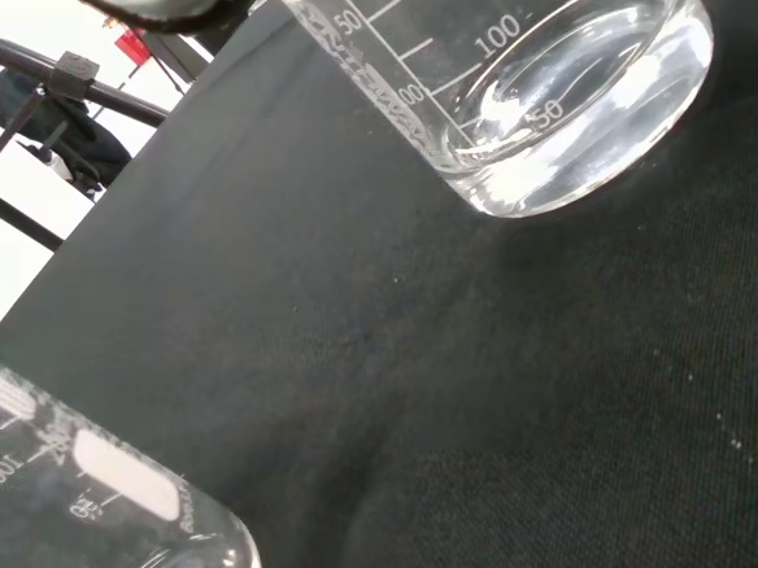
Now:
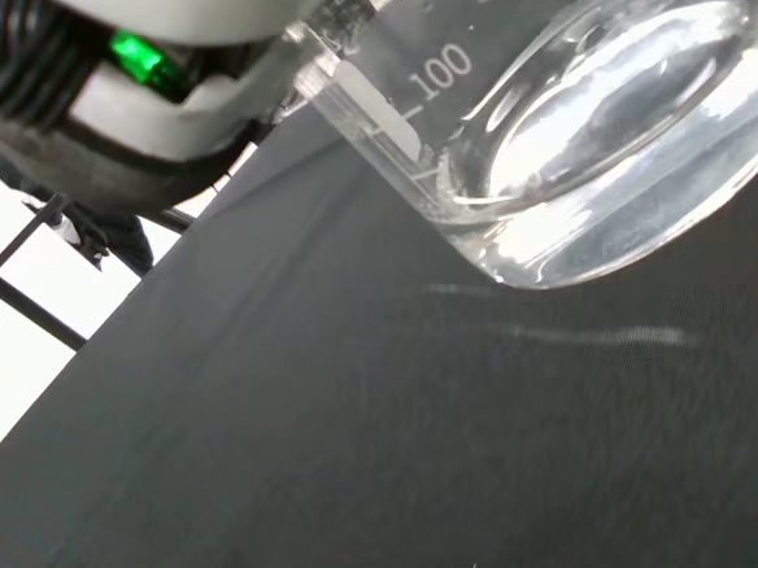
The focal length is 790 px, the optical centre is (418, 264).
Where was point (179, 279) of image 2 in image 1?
[152, 163]
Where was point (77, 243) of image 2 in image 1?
[69, 178]
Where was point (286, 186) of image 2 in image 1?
[248, 66]
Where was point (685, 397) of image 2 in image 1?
hidden
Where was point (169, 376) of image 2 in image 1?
[142, 237]
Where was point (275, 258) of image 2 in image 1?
[236, 125]
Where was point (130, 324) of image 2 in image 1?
[109, 209]
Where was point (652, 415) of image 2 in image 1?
hidden
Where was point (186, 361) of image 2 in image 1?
[156, 222]
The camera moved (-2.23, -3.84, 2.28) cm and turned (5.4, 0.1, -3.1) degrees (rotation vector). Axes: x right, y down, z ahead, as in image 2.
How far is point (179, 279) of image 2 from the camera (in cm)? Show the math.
Same point in image 1: (152, 163)
Lens distortion: small
Corrected for the turn = (152, 163) rotated by (-5.4, -0.1, 3.1) degrees = (157, 224)
Parallax in y = 224 - 279 = -55 px
Pixels from centre = 224 - 264 = -40 px
Depth = (focal length * move down - pixels from centre * move ahead) / parallax = (790 * (-3.84) - (-40) * 2.28) / (-55) = (-3033.6 - (-91.2)) / (-55) = -2942.4 / (-55) = 53.5 cm
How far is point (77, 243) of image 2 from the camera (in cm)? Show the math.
Same point in image 1: (69, 178)
Lens distortion: small
Corrected for the turn = (69, 178) rotated by (-5.4, -0.1, 3.1) degrees = (73, 234)
Parallax in y = 234 - 243 = -9 px, too small to triangulate
Depth by eye ~ 281.4 cm
